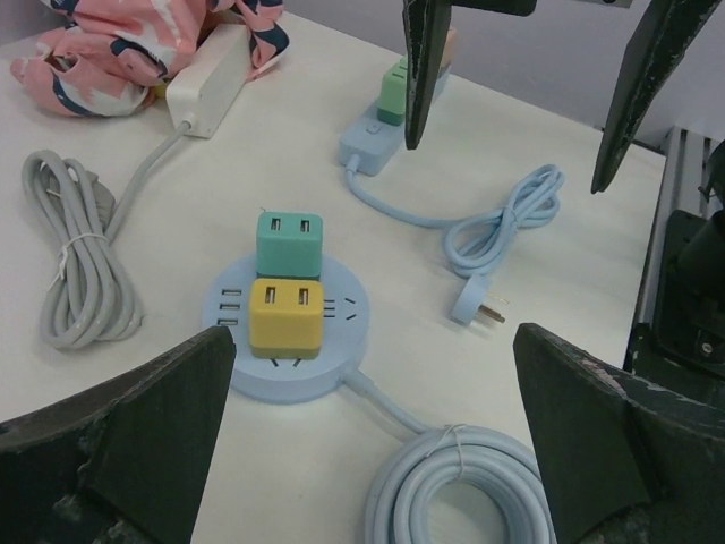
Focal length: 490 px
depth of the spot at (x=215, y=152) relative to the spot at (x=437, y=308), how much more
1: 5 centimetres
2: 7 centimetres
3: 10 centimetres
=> 3
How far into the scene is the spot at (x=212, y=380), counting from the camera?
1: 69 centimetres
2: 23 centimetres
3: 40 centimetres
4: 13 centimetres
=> 4
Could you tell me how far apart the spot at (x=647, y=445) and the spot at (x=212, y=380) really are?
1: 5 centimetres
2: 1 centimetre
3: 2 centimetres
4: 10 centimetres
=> 4
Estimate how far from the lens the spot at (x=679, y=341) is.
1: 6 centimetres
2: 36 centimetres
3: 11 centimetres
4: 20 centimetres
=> 2
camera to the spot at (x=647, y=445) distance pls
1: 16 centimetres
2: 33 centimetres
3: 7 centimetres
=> 3
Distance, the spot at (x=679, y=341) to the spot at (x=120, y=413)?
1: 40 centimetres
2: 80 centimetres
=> 1
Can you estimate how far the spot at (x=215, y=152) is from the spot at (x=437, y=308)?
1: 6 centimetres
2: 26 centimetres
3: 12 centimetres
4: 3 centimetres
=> 2
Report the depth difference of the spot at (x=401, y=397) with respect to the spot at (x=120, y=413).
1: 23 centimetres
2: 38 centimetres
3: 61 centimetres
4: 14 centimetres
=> 1
